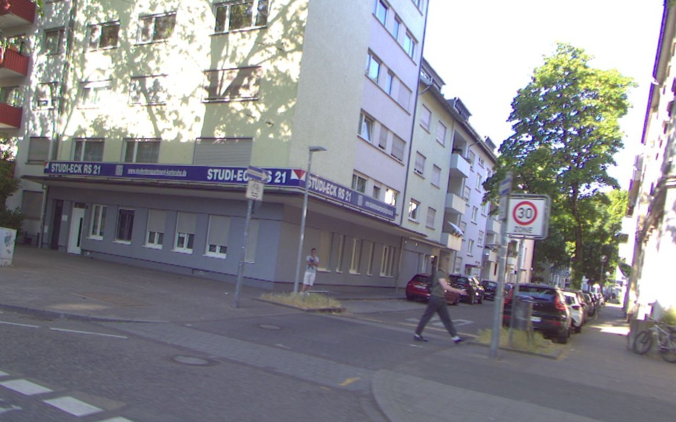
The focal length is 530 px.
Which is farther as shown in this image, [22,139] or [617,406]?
[22,139]

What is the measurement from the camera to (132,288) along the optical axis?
46.1 feet

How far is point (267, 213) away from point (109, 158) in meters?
9.70

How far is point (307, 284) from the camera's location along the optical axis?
17903 mm

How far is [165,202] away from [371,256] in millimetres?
10782

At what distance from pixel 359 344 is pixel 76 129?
70.9 feet

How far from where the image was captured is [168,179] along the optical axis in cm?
2024

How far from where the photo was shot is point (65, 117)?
26.1 metres

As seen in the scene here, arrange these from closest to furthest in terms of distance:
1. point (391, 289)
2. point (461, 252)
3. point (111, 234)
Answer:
point (111, 234) → point (391, 289) → point (461, 252)

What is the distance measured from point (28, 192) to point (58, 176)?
16.6 feet

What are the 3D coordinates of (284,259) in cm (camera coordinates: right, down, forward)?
(-202, 177, 1966)

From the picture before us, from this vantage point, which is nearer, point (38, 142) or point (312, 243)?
point (312, 243)

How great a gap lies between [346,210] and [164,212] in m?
7.98

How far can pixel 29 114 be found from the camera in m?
27.6

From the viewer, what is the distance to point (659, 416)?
713 cm

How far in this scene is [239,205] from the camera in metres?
20.2

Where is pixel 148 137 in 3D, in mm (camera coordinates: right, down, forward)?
(-8475, -3186, 23283)

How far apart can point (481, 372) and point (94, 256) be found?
2038 centimetres

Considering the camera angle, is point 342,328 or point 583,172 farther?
point 583,172

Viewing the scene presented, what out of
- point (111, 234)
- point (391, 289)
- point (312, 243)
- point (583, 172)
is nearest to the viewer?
point (312, 243)

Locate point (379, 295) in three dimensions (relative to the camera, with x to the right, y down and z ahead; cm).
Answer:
(200, 397, 2578)

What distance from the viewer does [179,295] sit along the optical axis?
1397 centimetres

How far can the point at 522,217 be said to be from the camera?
1247 cm
